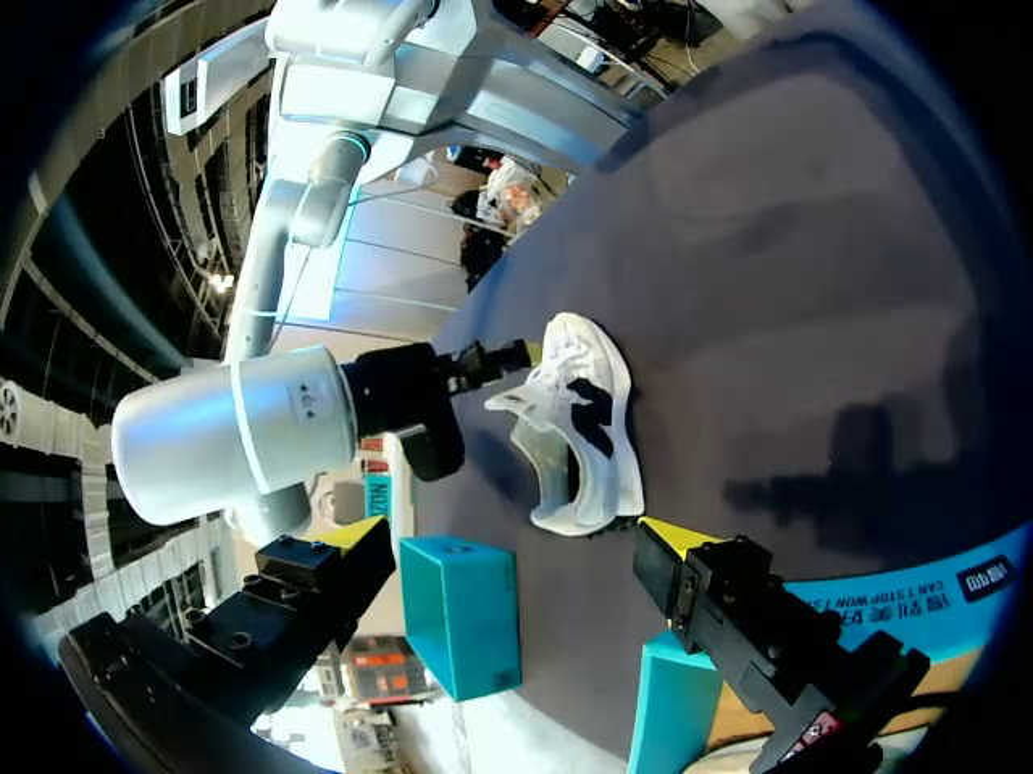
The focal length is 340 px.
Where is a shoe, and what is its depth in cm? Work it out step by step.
Position in the image: (568, 407)
Edge pixels: (518, 446), (627, 403)
Span in pixels = sqrt((627 - 518)^2 + (446 - 403)^2) = 117 px
True span: about 14.0 cm
Depth = focal length * true span / span in pixels = 340 * 14.0 / 117 = 40.7 cm
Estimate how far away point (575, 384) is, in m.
0.386
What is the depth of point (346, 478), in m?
2.110
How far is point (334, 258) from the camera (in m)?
1.780
